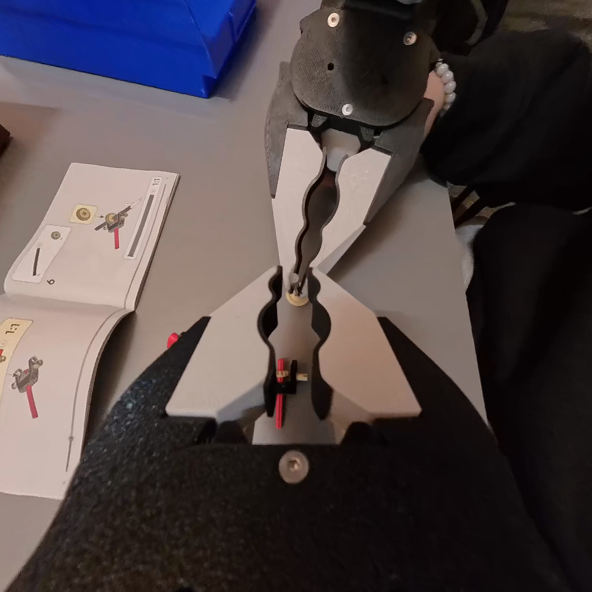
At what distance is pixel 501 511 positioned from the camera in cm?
4.7

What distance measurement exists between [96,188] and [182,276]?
0.413ft

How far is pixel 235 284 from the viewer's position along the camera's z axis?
21.0 centimetres

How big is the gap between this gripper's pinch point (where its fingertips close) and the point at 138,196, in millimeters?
185

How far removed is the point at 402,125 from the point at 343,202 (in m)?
0.051

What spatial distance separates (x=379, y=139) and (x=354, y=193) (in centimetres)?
3.2

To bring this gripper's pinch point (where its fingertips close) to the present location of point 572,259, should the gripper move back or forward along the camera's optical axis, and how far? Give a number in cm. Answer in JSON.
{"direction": "forward", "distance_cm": 4.6}

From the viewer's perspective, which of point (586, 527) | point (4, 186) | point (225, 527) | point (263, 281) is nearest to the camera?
point (225, 527)

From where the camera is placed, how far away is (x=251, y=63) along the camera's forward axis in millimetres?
297

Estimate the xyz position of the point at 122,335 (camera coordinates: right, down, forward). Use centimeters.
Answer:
(-13.5, 3.1, 19.3)

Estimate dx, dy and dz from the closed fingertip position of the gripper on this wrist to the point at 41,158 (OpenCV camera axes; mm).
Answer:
(-249, -120, 90)

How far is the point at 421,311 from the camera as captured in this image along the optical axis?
0.208 m

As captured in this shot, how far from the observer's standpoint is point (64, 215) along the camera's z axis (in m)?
0.223

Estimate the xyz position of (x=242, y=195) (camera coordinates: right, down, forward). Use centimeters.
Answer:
(-5.1, -9.7, 23.8)

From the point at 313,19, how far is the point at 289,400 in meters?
0.229

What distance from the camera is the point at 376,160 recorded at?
5.71 inches

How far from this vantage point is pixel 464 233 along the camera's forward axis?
315mm

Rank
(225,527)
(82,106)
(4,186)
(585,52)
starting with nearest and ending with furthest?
(225,527)
(585,52)
(4,186)
(82,106)

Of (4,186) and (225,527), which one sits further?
(4,186)

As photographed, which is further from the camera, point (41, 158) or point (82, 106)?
point (82, 106)

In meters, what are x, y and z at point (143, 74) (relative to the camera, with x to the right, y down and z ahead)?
(-0.164, -0.237, 0.266)

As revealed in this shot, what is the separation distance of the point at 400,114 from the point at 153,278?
0.686 feet

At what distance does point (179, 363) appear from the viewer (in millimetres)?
77

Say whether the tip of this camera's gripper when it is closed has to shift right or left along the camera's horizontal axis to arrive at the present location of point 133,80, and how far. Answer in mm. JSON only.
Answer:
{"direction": "left", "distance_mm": 180}

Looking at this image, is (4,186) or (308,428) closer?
(308,428)

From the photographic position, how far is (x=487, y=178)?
23.1 cm

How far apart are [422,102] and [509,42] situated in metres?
0.132
